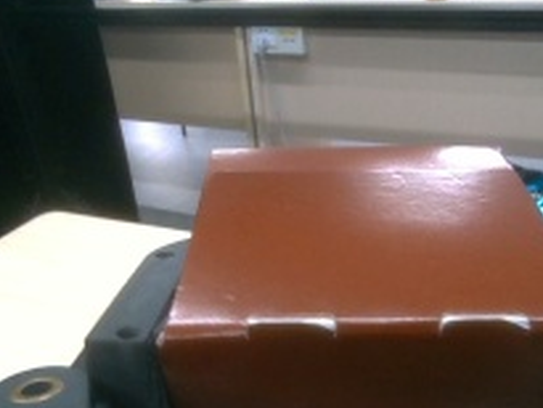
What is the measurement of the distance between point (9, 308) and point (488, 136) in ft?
4.42

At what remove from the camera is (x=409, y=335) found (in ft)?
0.21

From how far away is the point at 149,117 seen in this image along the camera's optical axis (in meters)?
2.06

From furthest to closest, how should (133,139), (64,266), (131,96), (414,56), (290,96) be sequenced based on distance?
(133,139)
(131,96)
(290,96)
(414,56)
(64,266)

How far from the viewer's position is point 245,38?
5.738 ft

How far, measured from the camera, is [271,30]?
5.568 feet

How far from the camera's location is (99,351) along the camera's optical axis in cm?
6.9

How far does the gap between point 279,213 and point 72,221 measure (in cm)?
73.6

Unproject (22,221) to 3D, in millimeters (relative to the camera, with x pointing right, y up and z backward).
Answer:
(-708, -52, -1685)

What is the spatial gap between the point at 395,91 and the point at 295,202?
1.62 m

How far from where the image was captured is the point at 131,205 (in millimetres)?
1676

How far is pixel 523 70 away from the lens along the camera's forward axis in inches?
57.71

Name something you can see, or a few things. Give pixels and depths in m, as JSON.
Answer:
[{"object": "brown box", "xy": [380, 319], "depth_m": 0.066}]

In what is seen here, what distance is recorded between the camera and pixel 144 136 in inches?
115.19

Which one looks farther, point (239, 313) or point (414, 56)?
point (414, 56)

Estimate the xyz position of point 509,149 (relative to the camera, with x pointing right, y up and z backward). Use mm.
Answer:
(664, 151, -1578)

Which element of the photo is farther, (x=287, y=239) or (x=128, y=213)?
(x=128, y=213)

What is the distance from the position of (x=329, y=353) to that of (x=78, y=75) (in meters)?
1.56
